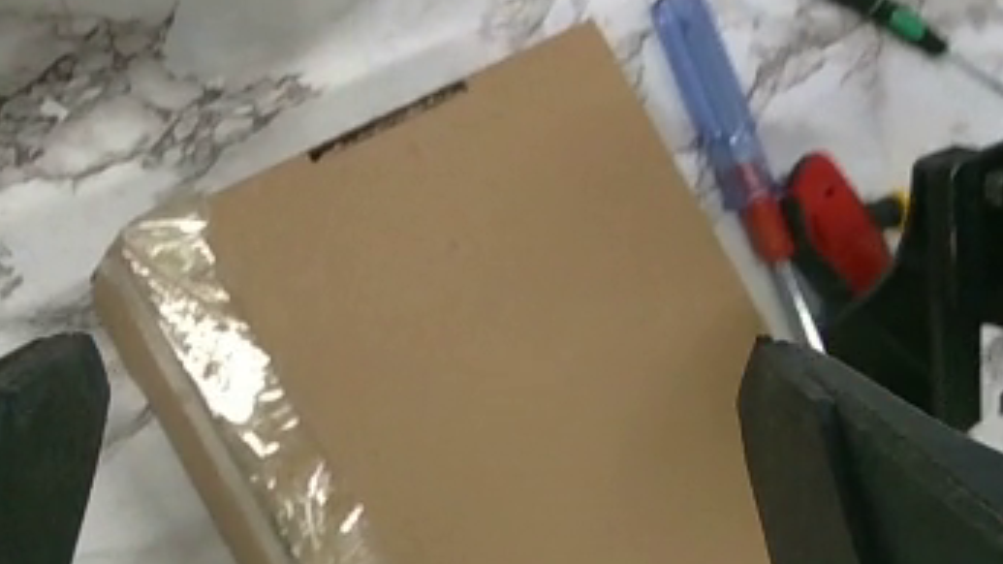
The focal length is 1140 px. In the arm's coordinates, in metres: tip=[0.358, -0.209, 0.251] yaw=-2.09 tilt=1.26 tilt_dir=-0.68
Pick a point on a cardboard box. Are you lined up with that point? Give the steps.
Cardboard box: at (440, 353)
Going straight down, the gripper lands at: (125, 519)
Offset right in the image ≈ 0.075 m
Offset up in the image ≈ 0.045 m
Image right, in the arm's axes = (cos(yaw), sin(yaw)) = (cos(-2.09), sin(-2.09)) = (-0.496, -0.868)
Image up, in the arm's axes = (-sin(yaw), cos(yaw)) = (0.868, -0.496)
Move = offset right × image right + offset up × image up = 0.075 × (-0.496, -0.868) + 0.045 × (0.868, -0.496) = (0.002, -0.087) m
Goal = tip + move = (0.358, -0.209) + (0.002, -0.087) = (0.360, -0.296) m
Distance to move = √(0.002² + (-0.087)²) = 0.087 m
Lined up (within 0.02 m)? 0.087 ≥ 0.02, so no
